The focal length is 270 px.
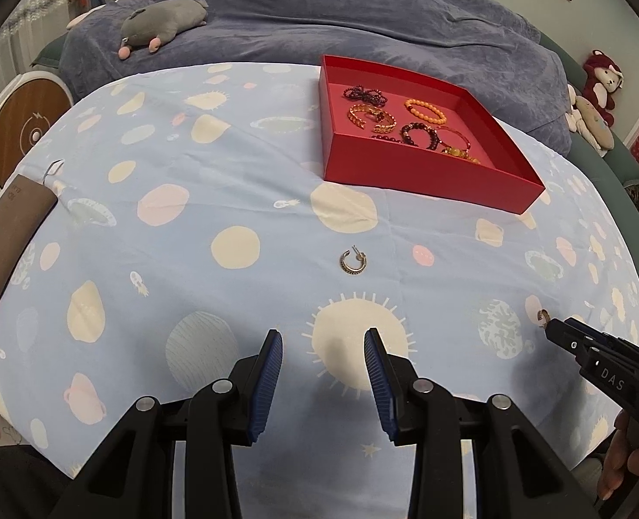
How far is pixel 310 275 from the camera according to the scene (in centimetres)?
17.4

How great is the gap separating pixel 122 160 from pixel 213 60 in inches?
27.34

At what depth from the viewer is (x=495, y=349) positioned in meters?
0.16

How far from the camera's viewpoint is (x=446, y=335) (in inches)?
6.41

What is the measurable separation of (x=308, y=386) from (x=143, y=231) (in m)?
0.16

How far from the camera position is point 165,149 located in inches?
8.84

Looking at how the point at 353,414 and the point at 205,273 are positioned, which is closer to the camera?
the point at 353,414

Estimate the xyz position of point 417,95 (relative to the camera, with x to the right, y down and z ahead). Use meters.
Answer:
(0.156, -0.263, 0.349)

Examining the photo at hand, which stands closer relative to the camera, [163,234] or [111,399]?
[111,399]

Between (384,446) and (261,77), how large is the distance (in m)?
0.46

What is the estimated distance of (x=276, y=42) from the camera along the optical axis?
638 millimetres

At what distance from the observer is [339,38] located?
67.7 centimetres

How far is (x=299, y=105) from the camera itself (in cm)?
29.2

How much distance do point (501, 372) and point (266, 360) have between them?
17.0 cm

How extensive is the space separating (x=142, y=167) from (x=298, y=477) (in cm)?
28.0

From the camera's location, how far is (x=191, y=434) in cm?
5.4

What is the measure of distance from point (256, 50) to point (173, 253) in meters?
0.81

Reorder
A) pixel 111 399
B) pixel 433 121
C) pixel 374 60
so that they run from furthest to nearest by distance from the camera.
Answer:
1. pixel 374 60
2. pixel 433 121
3. pixel 111 399

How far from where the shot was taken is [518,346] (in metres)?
0.16

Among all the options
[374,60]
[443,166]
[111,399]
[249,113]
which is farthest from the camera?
[374,60]

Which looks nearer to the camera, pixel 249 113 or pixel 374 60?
pixel 249 113

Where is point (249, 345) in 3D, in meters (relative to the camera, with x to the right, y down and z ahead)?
(-0.040, 0.049, 0.144)

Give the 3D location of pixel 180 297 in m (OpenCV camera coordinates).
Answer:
(-0.087, 0.023, 0.151)
